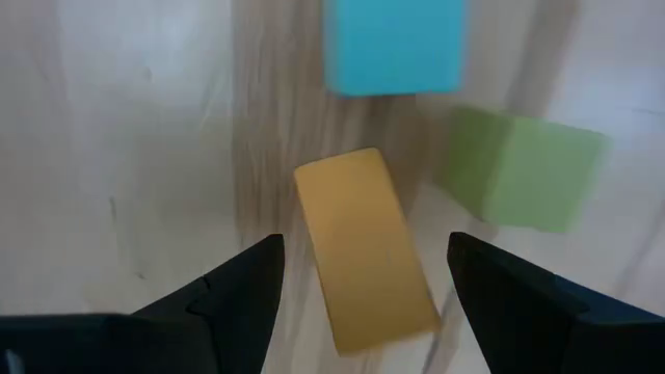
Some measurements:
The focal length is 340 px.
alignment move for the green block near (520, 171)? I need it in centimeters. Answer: right by 3.9 cm, up by 2.9 cm
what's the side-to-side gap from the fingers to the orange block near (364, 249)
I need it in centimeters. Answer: left by 0.2 cm
